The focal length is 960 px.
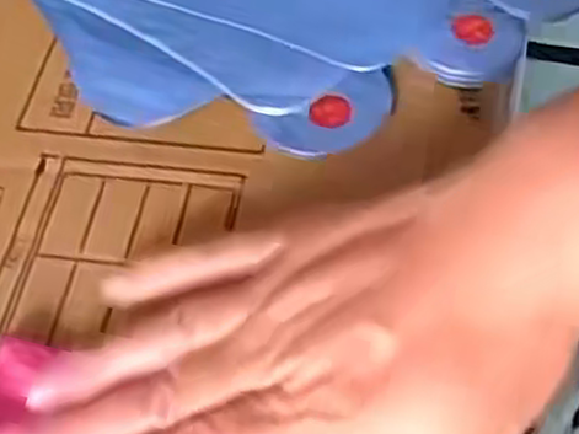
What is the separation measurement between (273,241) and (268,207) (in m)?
0.038

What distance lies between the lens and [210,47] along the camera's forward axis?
355mm

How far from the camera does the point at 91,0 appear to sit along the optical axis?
375 mm

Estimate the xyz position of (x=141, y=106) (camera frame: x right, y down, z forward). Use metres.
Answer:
(-0.053, -0.040, 0.350)

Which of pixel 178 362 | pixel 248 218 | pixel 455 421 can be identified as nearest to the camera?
pixel 455 421

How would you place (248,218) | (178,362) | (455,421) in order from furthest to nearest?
1. (248,218)
2. (178,362)
3. (455,421)

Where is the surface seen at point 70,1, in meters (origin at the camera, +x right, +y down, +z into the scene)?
(-0.085, -0.084, 0.376)

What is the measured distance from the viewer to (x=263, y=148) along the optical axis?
0.336 meters

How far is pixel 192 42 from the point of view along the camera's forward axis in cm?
35.9

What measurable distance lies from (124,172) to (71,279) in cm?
4.3

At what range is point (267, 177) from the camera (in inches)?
13.11

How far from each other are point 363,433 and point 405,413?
0.039 feet

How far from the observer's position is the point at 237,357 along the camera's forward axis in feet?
0.886

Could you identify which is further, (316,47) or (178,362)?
(316,47)

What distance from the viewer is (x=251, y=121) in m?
0.340

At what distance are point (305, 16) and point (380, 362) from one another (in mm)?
153

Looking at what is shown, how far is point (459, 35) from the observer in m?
0.342

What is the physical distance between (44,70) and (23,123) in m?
0.023

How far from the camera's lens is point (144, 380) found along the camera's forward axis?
0.922ft

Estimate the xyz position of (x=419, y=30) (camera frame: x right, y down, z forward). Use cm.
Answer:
(4.7, -6.8, 34.3)

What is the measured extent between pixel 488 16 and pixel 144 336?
167mm

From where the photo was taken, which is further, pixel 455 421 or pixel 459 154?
pixel 459 154
